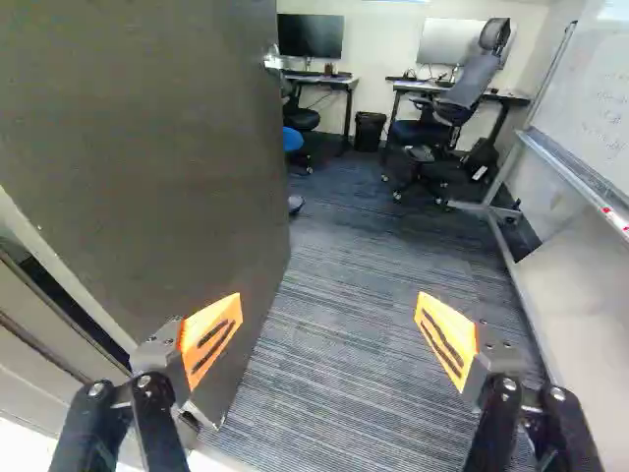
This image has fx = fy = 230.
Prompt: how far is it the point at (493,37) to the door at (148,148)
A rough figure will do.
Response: 2.2m

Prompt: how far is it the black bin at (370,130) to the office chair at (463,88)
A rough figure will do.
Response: 1.2m

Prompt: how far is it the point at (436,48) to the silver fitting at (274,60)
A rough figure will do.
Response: 2.4m

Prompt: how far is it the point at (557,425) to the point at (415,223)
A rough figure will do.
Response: 1.8m

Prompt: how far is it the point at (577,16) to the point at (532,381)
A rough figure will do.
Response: 2.5m

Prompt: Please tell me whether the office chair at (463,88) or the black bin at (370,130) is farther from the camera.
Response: the black bin

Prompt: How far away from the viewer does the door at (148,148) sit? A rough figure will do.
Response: 0.4m

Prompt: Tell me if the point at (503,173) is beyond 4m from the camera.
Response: no

